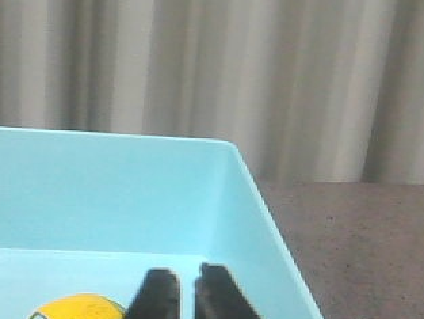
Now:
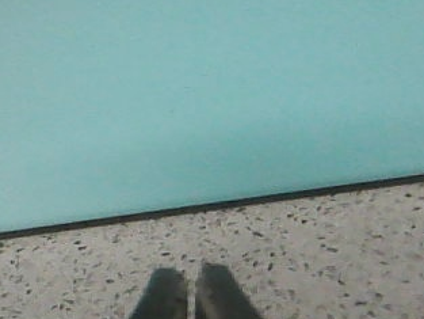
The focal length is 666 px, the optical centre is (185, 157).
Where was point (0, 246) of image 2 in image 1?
out of view
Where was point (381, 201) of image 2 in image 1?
out of view
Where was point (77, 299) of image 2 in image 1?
out of view
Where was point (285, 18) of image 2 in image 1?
out of view
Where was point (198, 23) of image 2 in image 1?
out of view
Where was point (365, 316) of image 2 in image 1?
out of view
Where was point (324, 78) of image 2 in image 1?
out of view
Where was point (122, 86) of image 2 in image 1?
out of view
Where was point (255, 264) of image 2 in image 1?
out of view
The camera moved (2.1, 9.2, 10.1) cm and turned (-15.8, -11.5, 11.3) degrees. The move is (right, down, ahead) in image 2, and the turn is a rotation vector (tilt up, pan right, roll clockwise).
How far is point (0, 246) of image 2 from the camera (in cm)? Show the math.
Same point in image 1: out of view, so can't triangulate
Depth ≈ 21.1 cm
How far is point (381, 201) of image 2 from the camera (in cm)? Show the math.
Same point in image 1: out of view, so can't triangulate
Depth ≈ 19.9 cm
